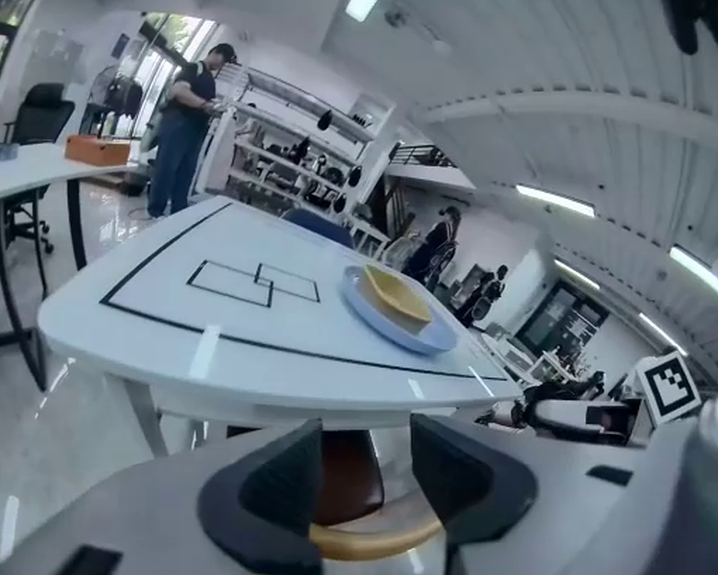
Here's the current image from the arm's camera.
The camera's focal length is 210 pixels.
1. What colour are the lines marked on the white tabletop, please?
Black.
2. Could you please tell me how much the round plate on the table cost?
I'm afraid the photo can't show what the plate cost.
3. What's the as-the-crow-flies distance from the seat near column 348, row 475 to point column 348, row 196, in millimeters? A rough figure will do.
3144 mm
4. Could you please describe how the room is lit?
The room is brightly lit by long ceiling lights, with daylight also coming through the windows.
